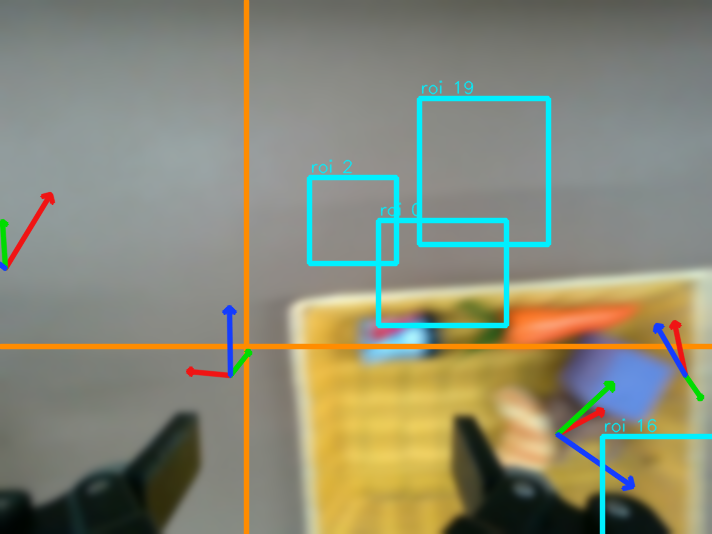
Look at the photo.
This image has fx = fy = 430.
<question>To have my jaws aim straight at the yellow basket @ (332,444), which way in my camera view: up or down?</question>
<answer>down</answer>
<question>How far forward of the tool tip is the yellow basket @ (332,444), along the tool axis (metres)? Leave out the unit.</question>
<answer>0.287</answer>
